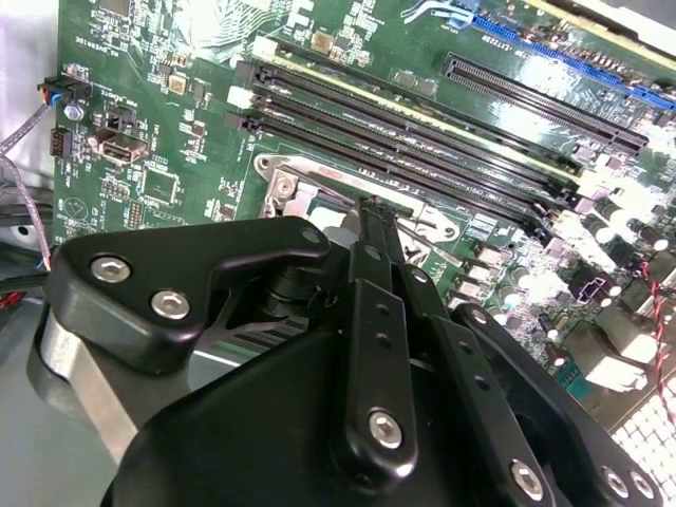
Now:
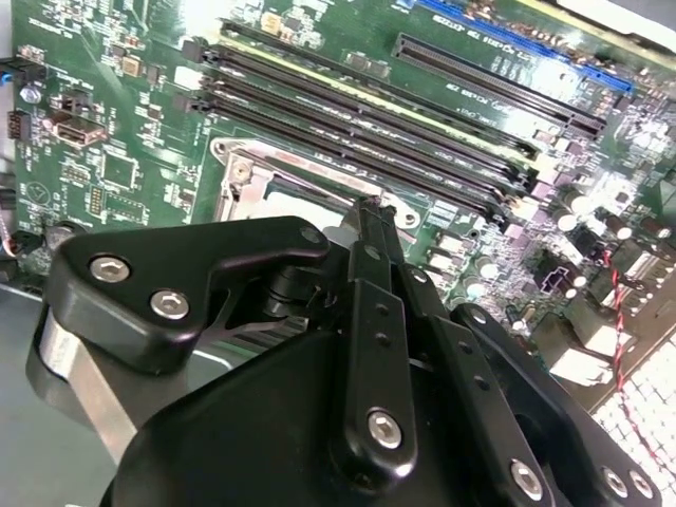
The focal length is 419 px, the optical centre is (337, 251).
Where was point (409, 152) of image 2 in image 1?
[452, 168]
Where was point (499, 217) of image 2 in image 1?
[539, 230]
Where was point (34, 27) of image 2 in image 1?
[80, 46]
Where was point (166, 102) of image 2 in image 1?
[211, 119]
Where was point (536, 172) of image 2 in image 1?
[576, 187]
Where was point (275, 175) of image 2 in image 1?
[319, 191]
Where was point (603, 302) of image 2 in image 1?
[638, 311]
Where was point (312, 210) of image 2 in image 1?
hidden
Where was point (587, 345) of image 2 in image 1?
[623, 353]
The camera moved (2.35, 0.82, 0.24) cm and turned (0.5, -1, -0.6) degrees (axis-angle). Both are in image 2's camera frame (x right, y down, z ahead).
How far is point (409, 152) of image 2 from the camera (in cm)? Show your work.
Same point in image 1: (452, 168)
Lens distortion: small
With the camera's turn undone = (452, 168) rotated by (-0.5, 1, 0.6) degrees = (461, 173)
Disparity in x = 461 - 409 = 52 px
Pixels from centre = 461 - 337 = 124 px
Depth = (focal length * move right - pixels from centre * move ahead) / disparity = (419 * 2.35 - 124 * 0.24) / 52 = (984.65 - 29.76) / 52 = 954.89 / 52 = 18.4 cm
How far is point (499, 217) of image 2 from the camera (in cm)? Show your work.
Same point in image 1: (539, 230)
Lens distortion: small
With the camera's turn undone = (539, 230) rotated by (-0.5, 1, 0.6) degrees = (548, 236)
Disparity in x = 548 - 499 = 49 px
Pixels from centre = 548 - 337 = 211 px
Depth = (focal length * move right - pixels from centre * move ahead) / disparity = (419 * 2.35 - 211 * 0.24) / 49 = (984.65 - 50.64) / 49 = 934.01 / 49 = 19.1 cm
